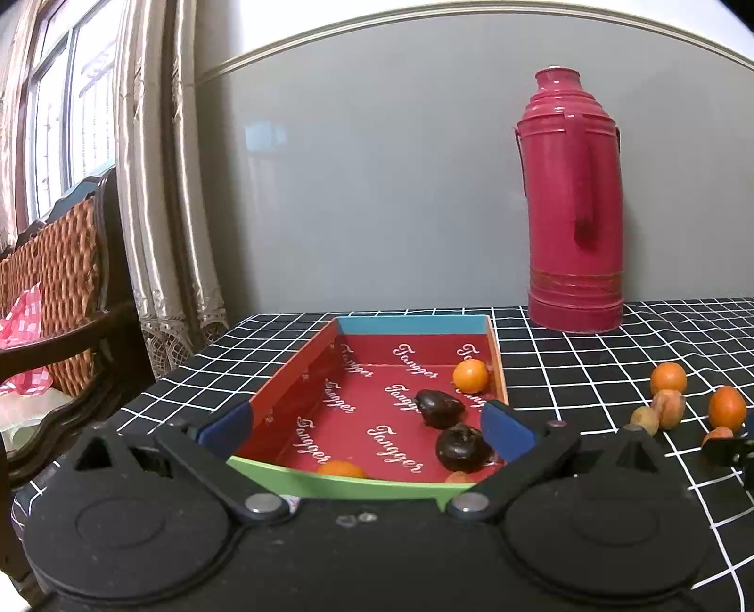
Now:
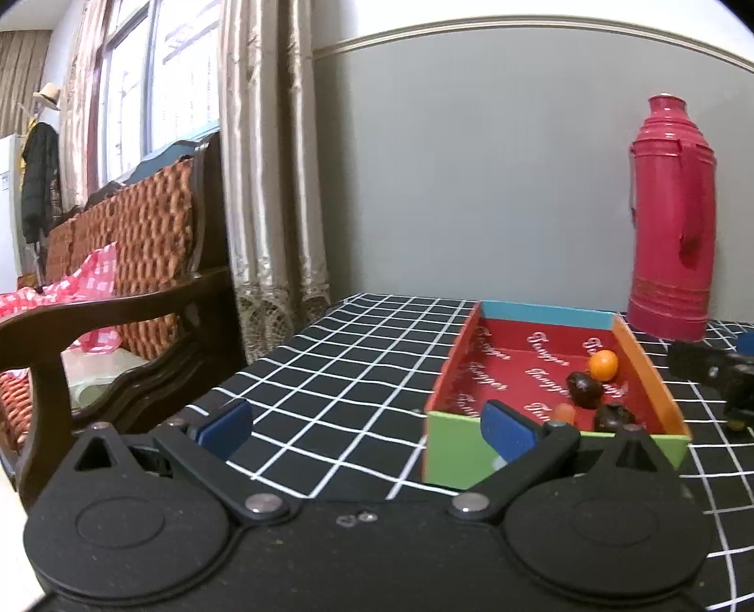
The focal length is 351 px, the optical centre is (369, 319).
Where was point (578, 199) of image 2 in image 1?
[466, 193]
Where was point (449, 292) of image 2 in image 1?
[342, 305]
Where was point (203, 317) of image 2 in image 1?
[115, 352]
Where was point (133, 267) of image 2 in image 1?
[54, 307]
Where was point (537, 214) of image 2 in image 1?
[423, 214]
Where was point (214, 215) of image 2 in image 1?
[117, 250]
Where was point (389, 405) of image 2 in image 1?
hidden
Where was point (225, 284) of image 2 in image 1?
[132, 317]
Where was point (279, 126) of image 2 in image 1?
[164, 157]
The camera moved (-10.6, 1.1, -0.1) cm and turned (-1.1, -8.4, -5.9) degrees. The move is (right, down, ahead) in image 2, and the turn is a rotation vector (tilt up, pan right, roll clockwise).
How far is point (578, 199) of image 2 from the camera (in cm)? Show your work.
In image 1: (466, 193)
Lens distortion: too large to triangulate
Depth ≈ 50.2 cm
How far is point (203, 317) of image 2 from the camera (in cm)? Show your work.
In image 1: (115, 352)
Lens distortion: too large to triangulate
Depth ≈ 68.0 cm
